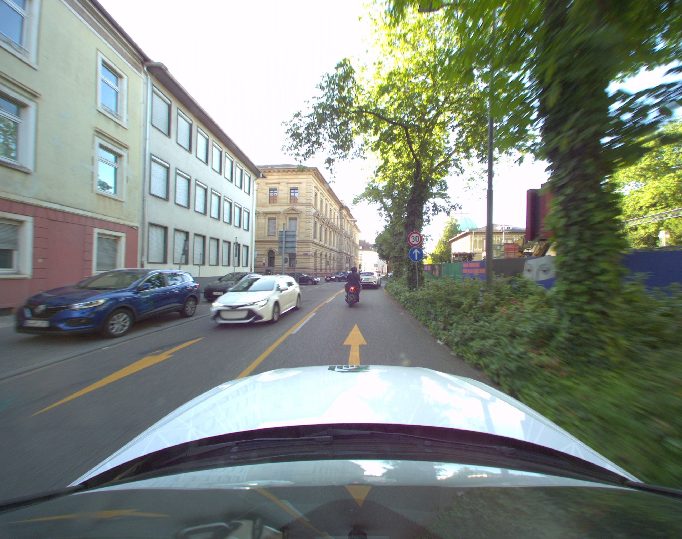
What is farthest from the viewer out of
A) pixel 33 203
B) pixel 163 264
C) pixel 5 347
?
pixel 163 264

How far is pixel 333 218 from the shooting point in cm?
5296

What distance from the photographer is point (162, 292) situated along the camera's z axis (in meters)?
7.52

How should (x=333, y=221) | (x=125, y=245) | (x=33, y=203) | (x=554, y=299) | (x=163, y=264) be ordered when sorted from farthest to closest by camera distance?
(x=333, y=221), (x=163, y=264), (x=125, y=245), (x=33, y=203), (x=554, y=299)

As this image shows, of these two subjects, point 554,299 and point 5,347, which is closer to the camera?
point 554,299

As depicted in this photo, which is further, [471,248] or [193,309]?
[471,248]

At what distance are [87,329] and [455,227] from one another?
78.0 m

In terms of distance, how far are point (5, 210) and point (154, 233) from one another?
6.06 meters

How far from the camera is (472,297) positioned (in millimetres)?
6113

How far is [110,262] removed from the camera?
1099 centimetres

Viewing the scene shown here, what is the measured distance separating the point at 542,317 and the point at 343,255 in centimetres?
5641

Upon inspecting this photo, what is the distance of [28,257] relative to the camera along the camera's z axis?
26.2 ft

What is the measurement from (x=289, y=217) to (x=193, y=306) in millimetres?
30639

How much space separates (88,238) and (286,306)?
830cm

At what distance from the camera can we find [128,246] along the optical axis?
11659 millimetres

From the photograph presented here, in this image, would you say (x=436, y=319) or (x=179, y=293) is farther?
(x=179, y=293)

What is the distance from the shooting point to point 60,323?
5364 mm

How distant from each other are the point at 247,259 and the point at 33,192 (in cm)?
1697

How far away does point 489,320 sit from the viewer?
16.4 ft

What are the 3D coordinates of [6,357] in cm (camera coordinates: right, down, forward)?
(-614, 159, 461)

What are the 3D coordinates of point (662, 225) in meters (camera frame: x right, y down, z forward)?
(35.17, -4.63, 28.33)

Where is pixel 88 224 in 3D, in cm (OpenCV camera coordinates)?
(-991, -164, 984)

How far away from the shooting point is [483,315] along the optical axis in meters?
5.19
